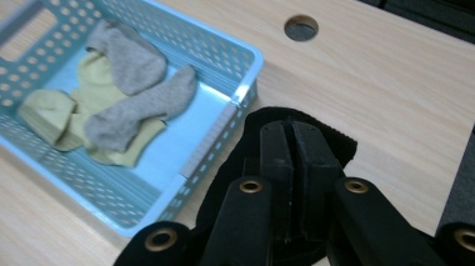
**Question:** What's the camera depth reading for the light blue perforated basket (cm)?
**Answer:** 31 cm.

**Question:** Width across the grey sock seen at (x=136, y=60), please. Measure in cm.
**Answer:** 6 cm.

